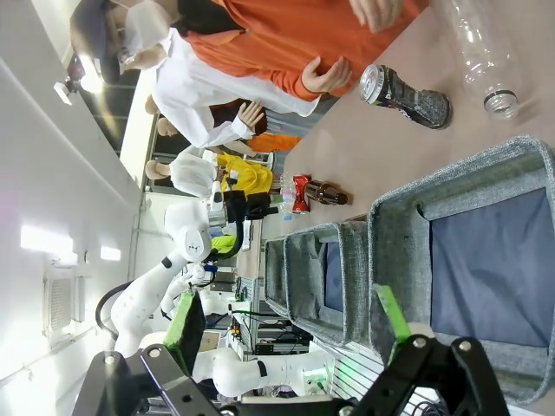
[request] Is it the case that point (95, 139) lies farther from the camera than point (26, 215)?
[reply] yes
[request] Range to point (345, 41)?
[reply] The depth is 621 mm.
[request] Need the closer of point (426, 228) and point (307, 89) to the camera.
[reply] Point (426, 228) is the nearer one.
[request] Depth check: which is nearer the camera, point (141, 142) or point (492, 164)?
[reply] Point (492, 164) is nearer.
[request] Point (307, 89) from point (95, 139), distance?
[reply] Looks like 3096 mm.
